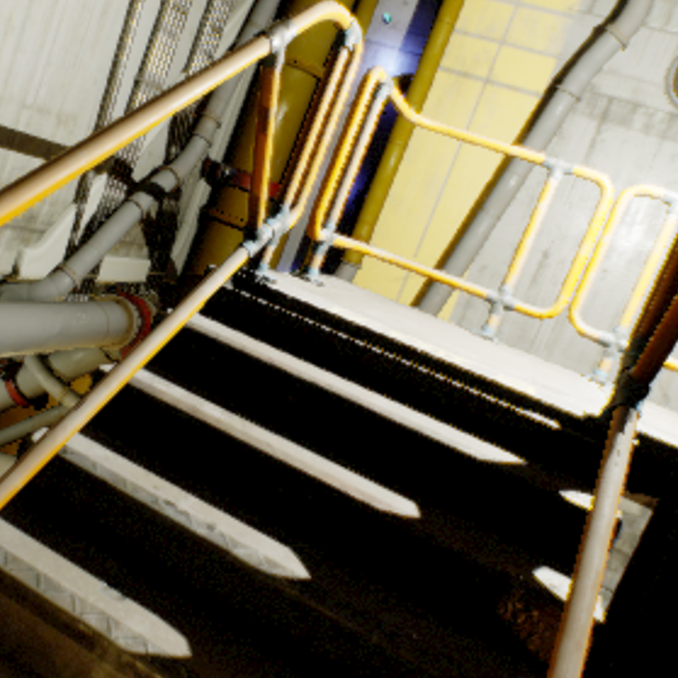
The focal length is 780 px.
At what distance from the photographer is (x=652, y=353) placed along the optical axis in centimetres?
301

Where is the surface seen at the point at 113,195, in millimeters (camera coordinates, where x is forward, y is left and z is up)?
(7982, 2444, 1551)

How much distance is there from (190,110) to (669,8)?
5.40m

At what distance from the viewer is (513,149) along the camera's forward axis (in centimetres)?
565

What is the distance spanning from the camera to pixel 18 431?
1084 cm

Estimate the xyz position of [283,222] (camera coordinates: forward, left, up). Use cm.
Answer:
(389, 30, 60)

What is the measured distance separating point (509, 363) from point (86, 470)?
268cm

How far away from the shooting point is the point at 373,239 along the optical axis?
9.95 m

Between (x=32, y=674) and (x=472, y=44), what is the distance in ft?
29.2

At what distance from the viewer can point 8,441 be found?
10.9 metres

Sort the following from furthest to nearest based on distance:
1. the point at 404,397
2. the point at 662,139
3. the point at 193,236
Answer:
the point at 193,236
the point at 662,139
the point at 404,397

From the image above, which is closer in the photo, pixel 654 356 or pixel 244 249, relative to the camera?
pixel 654 356

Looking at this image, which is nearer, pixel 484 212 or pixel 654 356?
pixel 654 356

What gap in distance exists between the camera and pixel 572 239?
31.0ft

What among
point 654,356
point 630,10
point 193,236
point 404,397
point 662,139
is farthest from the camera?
point 193,236

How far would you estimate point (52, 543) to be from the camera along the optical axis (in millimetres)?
2605

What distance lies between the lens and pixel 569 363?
376 inches

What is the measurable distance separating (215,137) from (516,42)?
3828 millimetres

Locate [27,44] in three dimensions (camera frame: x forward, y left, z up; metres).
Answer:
(6.03, 2.60, 2.47)

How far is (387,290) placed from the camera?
9.95 m

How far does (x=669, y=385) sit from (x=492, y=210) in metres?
2.71

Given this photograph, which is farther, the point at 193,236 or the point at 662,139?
the point at 193,236

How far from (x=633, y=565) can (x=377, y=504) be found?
4.86ft
